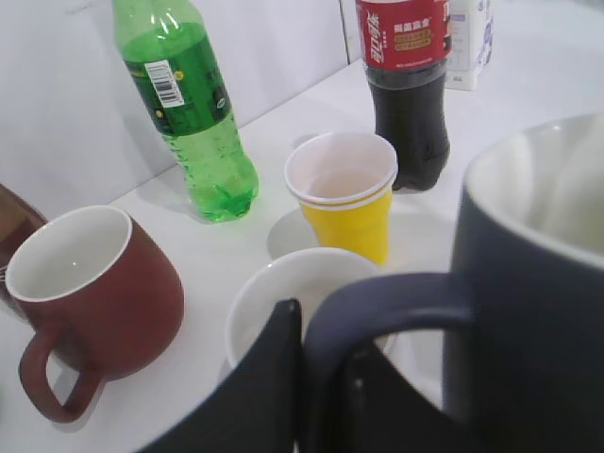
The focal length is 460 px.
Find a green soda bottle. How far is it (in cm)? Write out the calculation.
Pixel: (188, 113)
Endpoints: (151, 117), (227, 91)
Size in the image = sqrt((227 - 151)**2 + (117 - 91)**2) = 80 px
Actual size ~ 5.8 cm
Distance from the camera = focal length * actual size / size in the image = 460 * 5.8 / 80 = 33.4 cm
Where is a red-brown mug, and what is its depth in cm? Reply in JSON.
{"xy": [91, 303], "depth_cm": 26.3}
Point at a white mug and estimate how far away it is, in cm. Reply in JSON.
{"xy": [260, 307], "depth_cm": 23.5}
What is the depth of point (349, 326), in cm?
8.5
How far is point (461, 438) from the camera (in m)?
0.064
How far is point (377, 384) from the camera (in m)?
0.079
